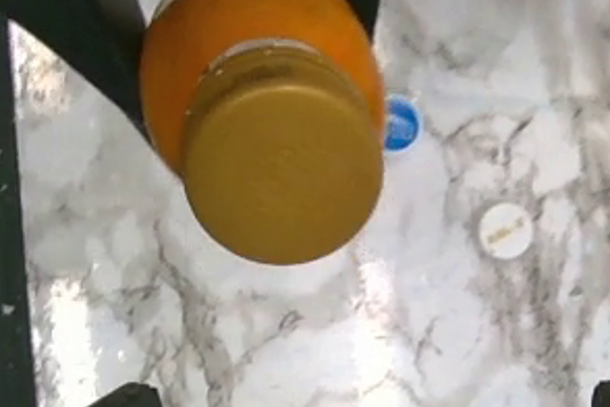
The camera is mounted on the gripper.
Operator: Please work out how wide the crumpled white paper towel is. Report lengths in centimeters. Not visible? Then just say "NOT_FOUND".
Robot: NOT_FOUND
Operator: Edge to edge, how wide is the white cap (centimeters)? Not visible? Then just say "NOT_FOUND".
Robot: Roughly 2.9 centimetres
